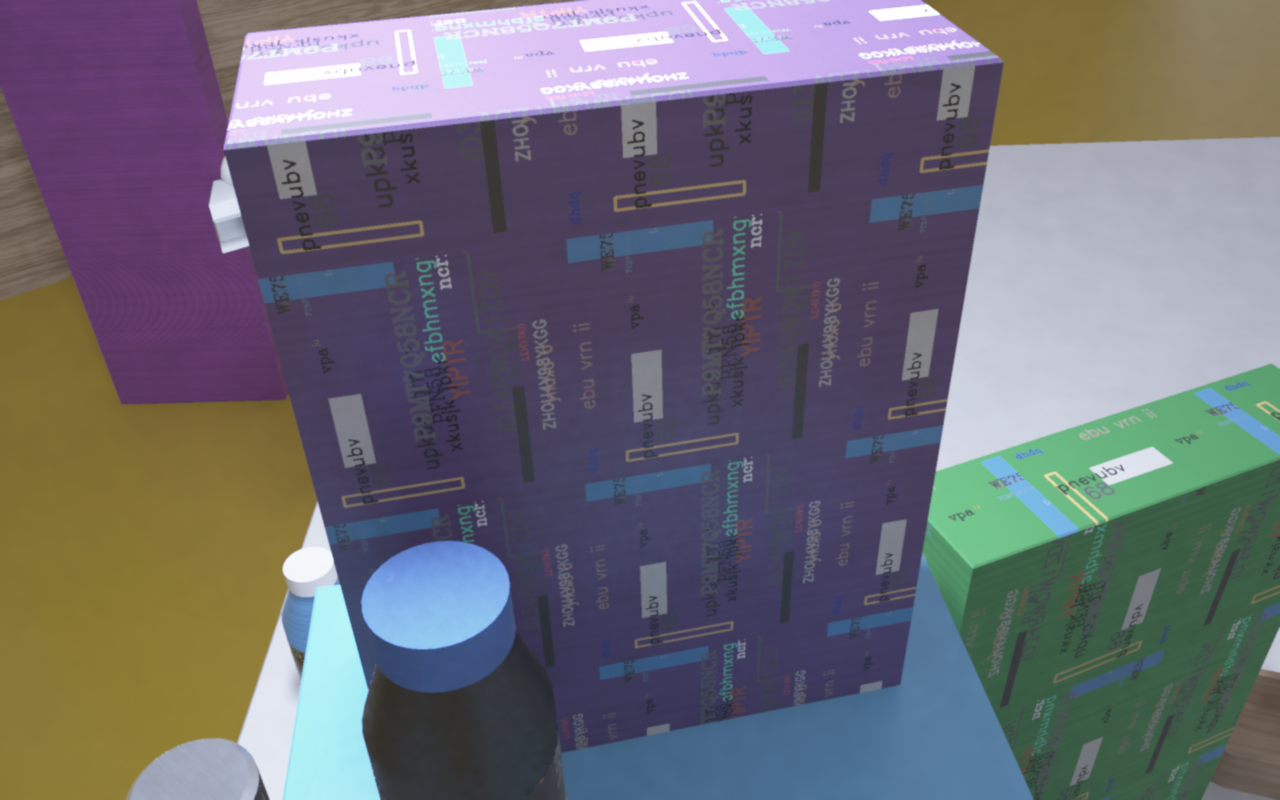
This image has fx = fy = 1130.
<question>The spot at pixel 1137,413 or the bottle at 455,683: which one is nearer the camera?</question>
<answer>the bottle at 455,683</answer>
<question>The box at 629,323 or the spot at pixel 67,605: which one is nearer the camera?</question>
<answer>the box at 629,323</answer>
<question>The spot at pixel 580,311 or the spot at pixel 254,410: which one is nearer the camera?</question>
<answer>the spot at pixel 580,311</answer>
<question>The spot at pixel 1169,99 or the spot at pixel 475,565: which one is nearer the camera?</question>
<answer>the spot at pixel 475,565</answer>
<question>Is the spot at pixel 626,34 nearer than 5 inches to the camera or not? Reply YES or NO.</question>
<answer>NO</answer>
